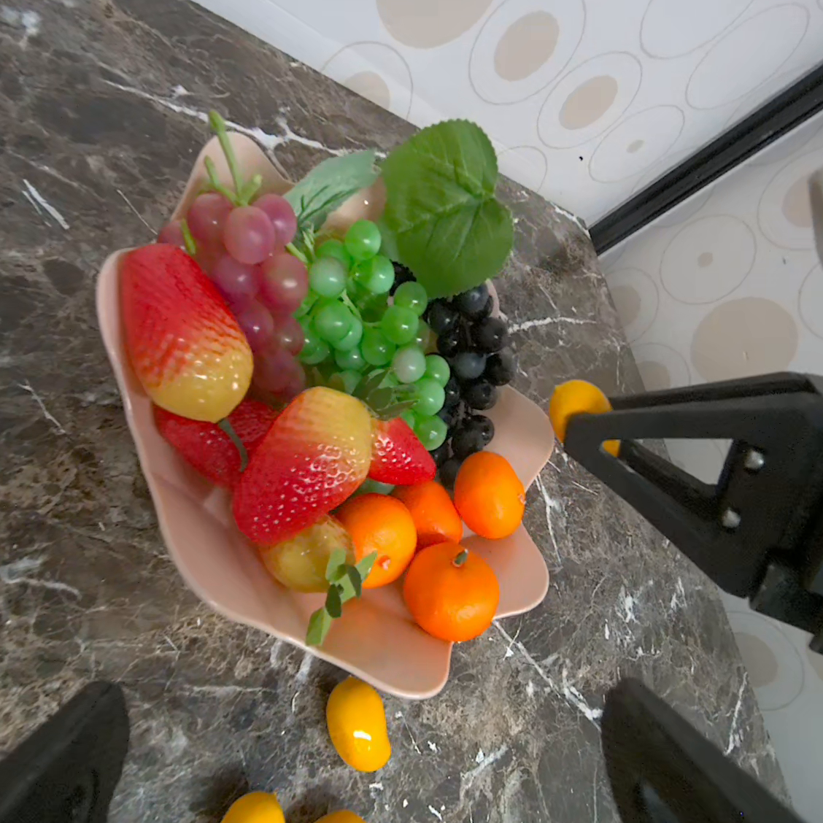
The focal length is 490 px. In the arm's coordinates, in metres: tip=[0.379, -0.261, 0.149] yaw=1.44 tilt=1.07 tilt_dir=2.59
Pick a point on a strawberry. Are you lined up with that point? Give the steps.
Strawberry: at (185, 341)
Where the gripper would land if lowered vertically: (148, 705)
Error right in the image ≈ -0.030 m (as if seen from straight overhead; perspective puts the point's pixel right of the landing spot)
Error up in the image ≈ 0.100 m
Image right, in the arm's axes = (cos(yaw), sin(yaw)) = (cos(1.44), sin(1.44)) = (0.130, 0.991)
Image up, in the arm's axes = (-sin(yaw), cos(yaw)) = (-0.991, 0.130)
Move = error right × image right + error up × image up = -0.030 × (0.130, 0.991) + 0.100 × (-0.991, 0.130) = (-0.103, -0.017) m
New position = tip + move = (0.379, -0.261) + (-0.103, -0.017) = (0.276, -0.278) m
Distance to move = √((-0.103)² + (-0.017)²) = 0.104 m
Lined up (within 0.02 m)? 0.104 ≥ 0.02, so no
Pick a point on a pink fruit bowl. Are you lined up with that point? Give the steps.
Pink fruit bowl: at (375, 645)
Where the gripper would land if lowered vertically: (148, 705)
Error right in the image ≈ 0.070 m
Error up in the image ≈ 0.020 m
Image right, in the arm's axes = (cos(yaw), sin(yaw)) = (cos(1.44), sin(1.44)) = (0.130, 0.991)
Image up, in the arm's axes = (-sin(yaw), cos(yaw)) = (-0.991, 0.130)
Move = error right × image right + error up × image up = 0.070 × (0.130, 0.991) + 0.020 × (-0.991, 0.130) = (-0.011, 0.072) m
New position = tip + move = (0.379, -0.261) + (-0.011, 0.072) = (0.368, -0.189) m
Distance to move = √((-0.011)² + 0.072²) = 0.073 m
Lined up (within 0.02 m)? 0.073 ≥ 0.02, so no
